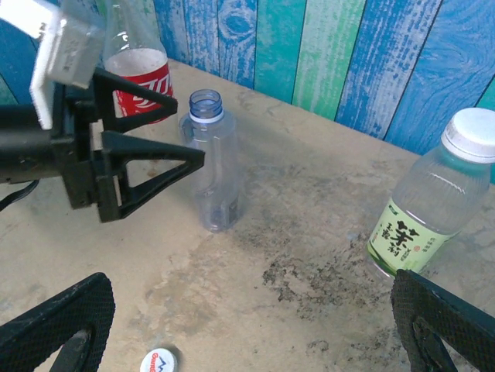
[request] If the bluish bottle at pixel (206, 129) shifted slightly right in the frame, would the horizontal distance between the bluish bottle at pixel (206, 129) and the white cap at pixel (468, 136) shrink?
[reply] Yes
[request] To slide the white cap at pixel (468, 136) away from the centre of the photo, which side of it should I push, right or left?
[reply] Left
